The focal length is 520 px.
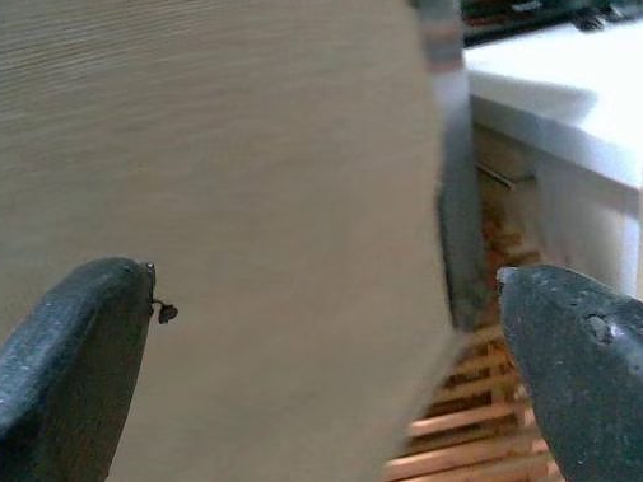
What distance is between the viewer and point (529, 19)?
3.011 ft

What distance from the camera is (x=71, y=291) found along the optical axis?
0.245ft

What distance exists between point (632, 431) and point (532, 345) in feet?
0.08

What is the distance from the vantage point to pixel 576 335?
3.10 inches

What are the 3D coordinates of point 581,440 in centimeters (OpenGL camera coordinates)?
(3.7, -2.9, -7.7)

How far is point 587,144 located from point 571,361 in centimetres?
41.1

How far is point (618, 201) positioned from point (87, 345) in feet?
1.50

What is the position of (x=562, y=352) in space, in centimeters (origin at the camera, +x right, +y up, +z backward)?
(3.7, -1.7, -8.1)

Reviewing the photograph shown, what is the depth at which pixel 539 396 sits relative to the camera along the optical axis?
0.09 meters

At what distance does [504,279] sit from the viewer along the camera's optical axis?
3.95 inches

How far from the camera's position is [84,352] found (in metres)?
0.07

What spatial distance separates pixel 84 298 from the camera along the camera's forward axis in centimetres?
7.3

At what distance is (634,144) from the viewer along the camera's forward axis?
39.4 centimetres

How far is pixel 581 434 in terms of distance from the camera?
77mm

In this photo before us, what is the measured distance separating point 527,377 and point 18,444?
0.08m

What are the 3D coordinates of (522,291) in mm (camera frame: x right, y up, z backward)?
(35, -9, -94)
